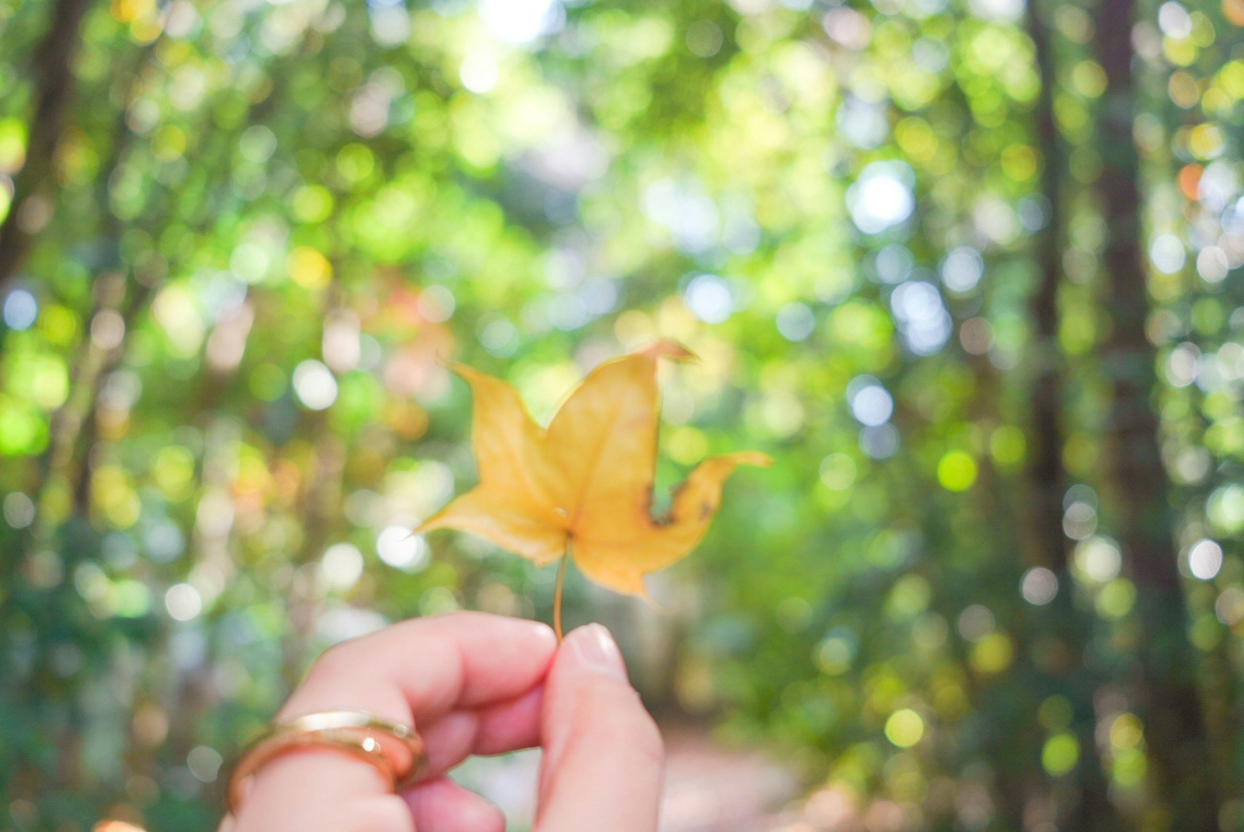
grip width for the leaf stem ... 0.1 cm.
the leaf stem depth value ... 13.5 cm.
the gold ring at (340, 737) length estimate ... 2.0 cm.
